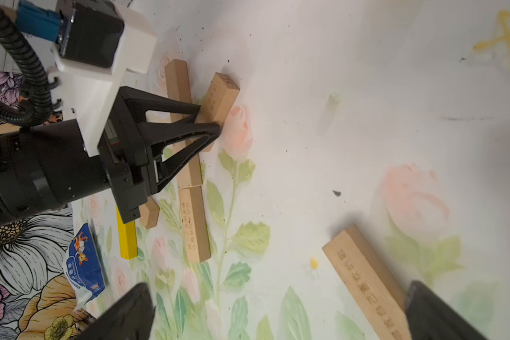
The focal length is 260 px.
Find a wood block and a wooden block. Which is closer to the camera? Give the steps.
Wood block: pixel (128, 236), depth: about 40.6 cm
Wooden block: pixel (375, 290), depth: about 15.8 cm
Depths: 15.8 < 40.6
Closer: wooden block
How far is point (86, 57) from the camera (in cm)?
15.0
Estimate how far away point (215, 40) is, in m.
0.27
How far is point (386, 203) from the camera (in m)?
0.17
